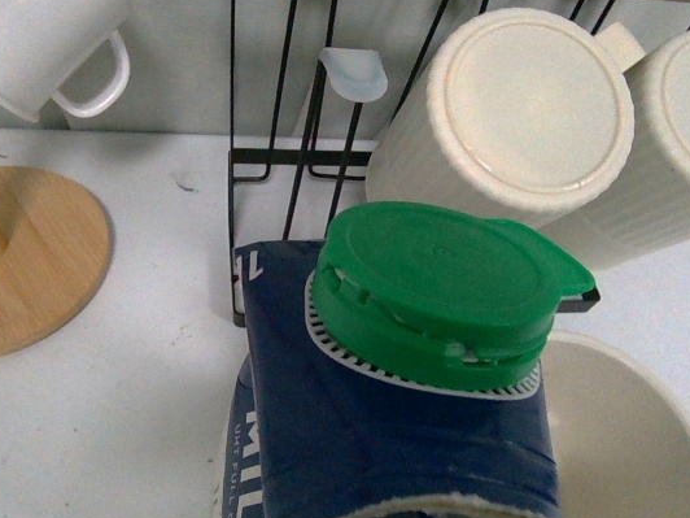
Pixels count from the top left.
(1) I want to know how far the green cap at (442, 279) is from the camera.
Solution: The green cap at (442, 279) sits about 77 millimeters away.
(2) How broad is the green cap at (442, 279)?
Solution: roughly 35 millimeters
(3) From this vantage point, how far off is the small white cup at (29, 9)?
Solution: It's roughly 186 millimeters from the lens.
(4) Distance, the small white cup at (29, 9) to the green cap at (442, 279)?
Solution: Best guess: 189 millimeters.
